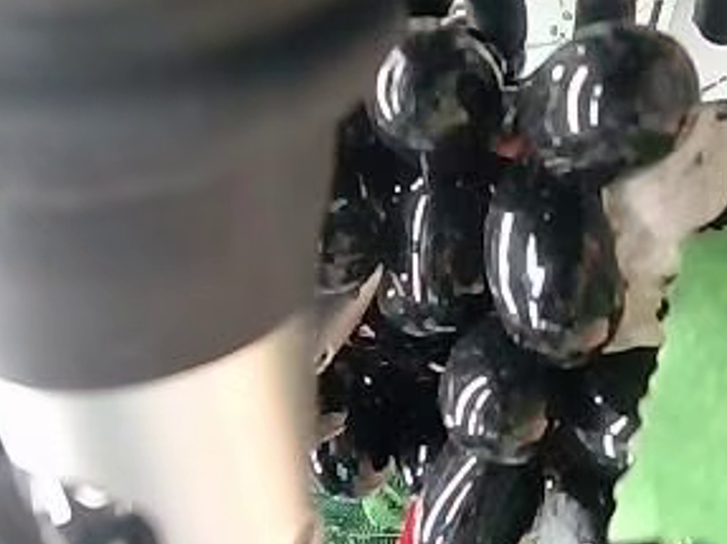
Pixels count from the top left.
**Question:** What's the depth to the point at (x=259, y=261)? Answer in a sentence.
**Answer:** The distance between the lens and the point at (x=259, y=261) is 2.8 in.

**Question:** What's the depth to the point at (x=135, y=446)? Answer in a sentence.
**Answer:** The distance between the lens and the point at (x=135, y=446) is 3.1 in.

**Question:** What's the depth to the point at (x=325, y=67)? Answer in a sentence.
**Answer:** The distance between the lens and the point at (x=325, y=67) is 2.5 in.

**Question:** What's the depth to the point at (x=290, y=208)? Answer in a sentence.
**Answer:** The distance between the lens and the point at (x=290, y=208) is 2.8 in.

